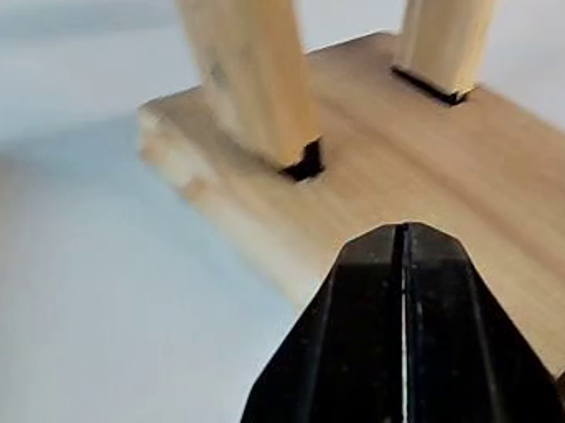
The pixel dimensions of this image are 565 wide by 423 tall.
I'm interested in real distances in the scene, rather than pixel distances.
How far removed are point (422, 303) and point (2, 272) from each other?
0.147m

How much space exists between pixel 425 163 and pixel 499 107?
0.197 ft

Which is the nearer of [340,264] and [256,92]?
[340,264]

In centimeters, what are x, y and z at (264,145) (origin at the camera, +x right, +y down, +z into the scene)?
(-0.5, -2.1, 16.1)

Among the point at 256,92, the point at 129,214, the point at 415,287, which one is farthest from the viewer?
the point at 129,214

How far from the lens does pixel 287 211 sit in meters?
0.157

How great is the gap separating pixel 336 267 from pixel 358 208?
0.081 metres

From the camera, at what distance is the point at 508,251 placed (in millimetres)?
146

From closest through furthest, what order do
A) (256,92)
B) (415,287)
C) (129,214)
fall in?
(415,287) < (256,92) < (129,214)

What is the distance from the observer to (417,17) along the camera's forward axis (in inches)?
7.86

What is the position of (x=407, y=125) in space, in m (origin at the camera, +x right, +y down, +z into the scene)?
(0.050, -0.034, 0.193)

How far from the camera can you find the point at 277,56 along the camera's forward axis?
14.1 centimetres

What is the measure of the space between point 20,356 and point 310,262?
8.0cm

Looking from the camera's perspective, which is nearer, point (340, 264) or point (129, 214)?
point (340, 264)

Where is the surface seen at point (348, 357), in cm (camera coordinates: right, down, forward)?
(0.8, 1.8, 6.3)

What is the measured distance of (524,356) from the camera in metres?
0.059

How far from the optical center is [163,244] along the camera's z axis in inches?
7.15

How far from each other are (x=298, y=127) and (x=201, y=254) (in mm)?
55

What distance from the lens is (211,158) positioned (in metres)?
0.174

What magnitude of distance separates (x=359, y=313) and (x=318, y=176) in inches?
4.09

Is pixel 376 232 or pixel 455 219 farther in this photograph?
pixel 455 219

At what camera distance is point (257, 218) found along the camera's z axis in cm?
16.0

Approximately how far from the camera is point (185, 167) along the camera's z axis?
0.184 m
